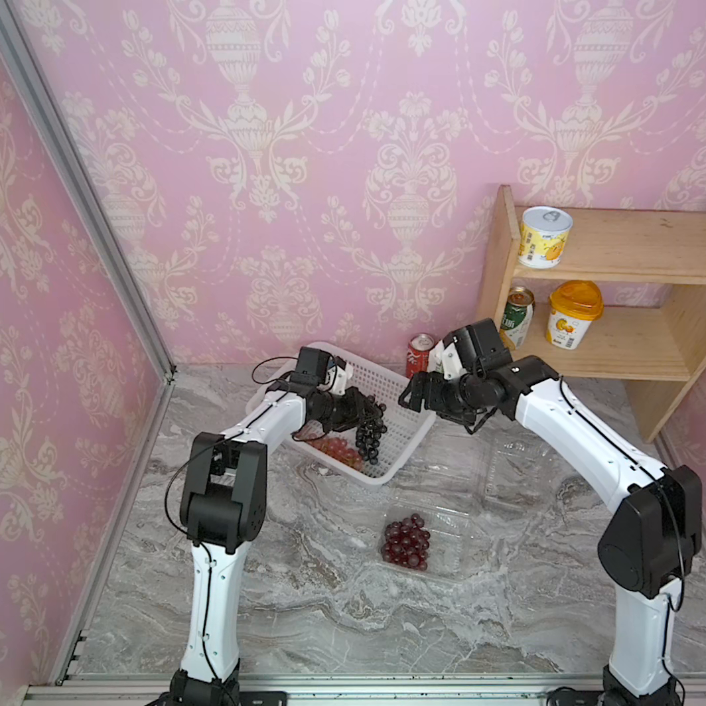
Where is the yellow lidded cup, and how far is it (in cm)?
(574, 304), 89.6 cm
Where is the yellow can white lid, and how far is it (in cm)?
(544, 232), 72.8 cm
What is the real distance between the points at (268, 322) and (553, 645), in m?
0.89
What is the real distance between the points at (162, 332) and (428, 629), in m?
0.90
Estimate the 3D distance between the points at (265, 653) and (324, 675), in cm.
10.6
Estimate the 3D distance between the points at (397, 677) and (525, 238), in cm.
73.4
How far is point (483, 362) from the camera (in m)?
0.69
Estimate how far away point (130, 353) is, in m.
1.11
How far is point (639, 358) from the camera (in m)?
0.95
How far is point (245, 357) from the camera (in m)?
1.24
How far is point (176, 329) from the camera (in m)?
1.18
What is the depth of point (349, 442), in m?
1.02
